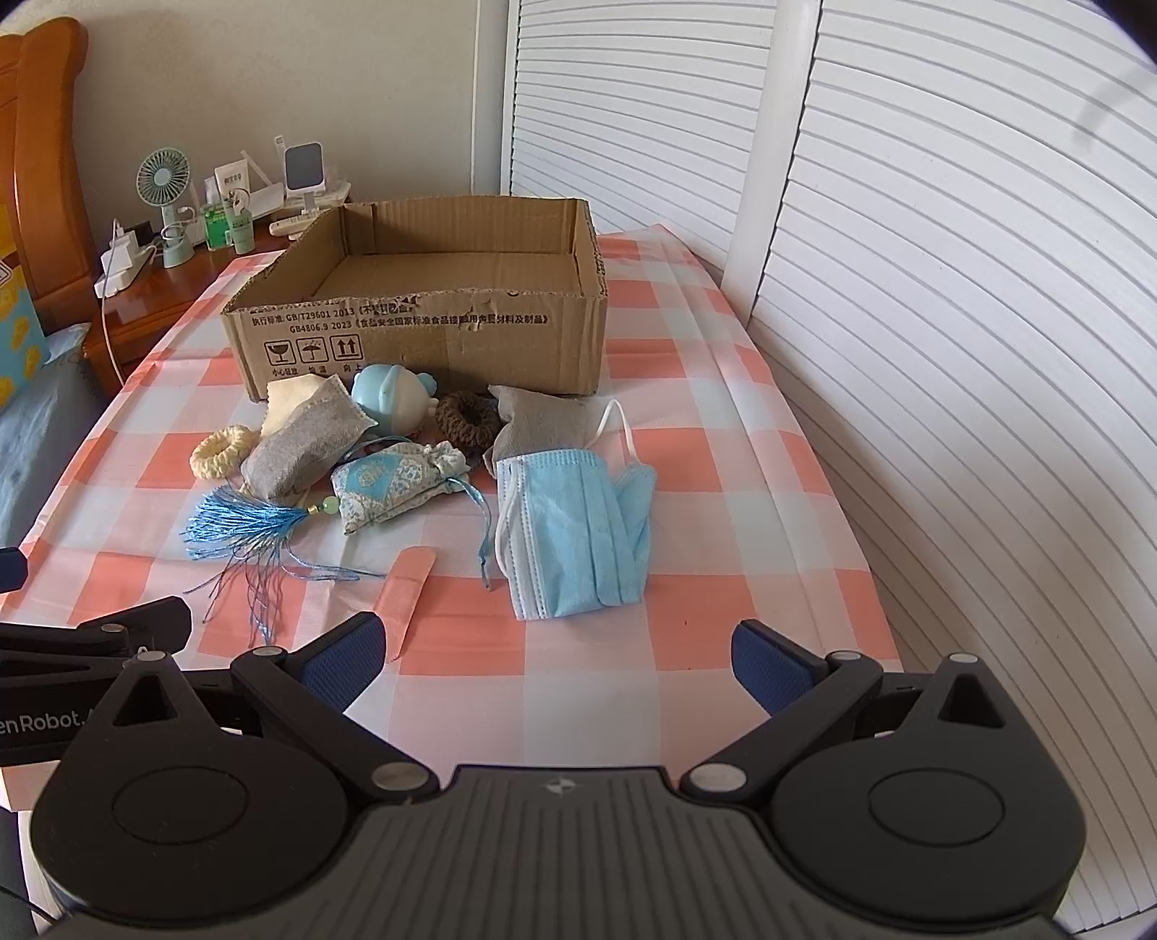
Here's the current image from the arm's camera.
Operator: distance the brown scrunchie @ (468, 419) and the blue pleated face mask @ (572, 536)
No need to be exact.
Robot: The distance is about 5 inches.
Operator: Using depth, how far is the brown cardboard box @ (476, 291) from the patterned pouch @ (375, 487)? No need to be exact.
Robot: That's roughly 5 inches.
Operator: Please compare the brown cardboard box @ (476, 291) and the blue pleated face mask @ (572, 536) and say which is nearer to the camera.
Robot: Looks like the blue pleated face mask.
